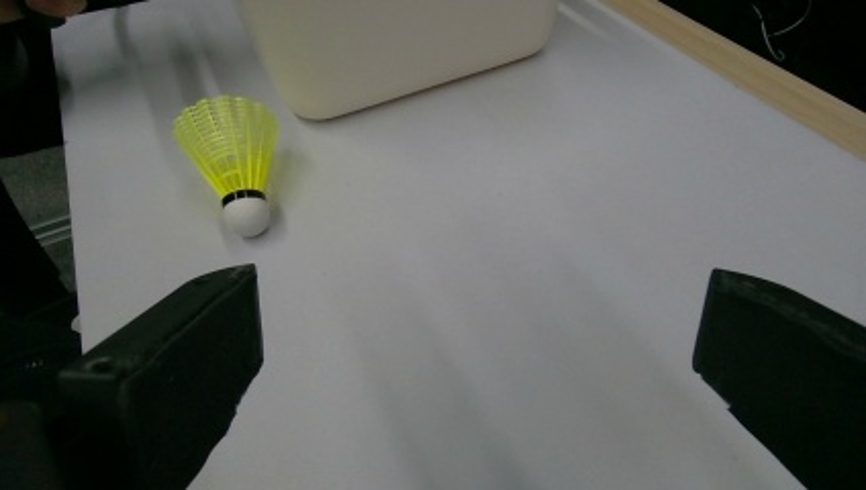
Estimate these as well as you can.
Query: How much is the width of the shuttlecock seen at (235, 154)? Measure in meters.
Result: 0.053
Query: Depth check: which is nearer the camera, the shuttlecock seen at (235, 154) or the bin seen at (399, 39)?
Result: shuttlecock
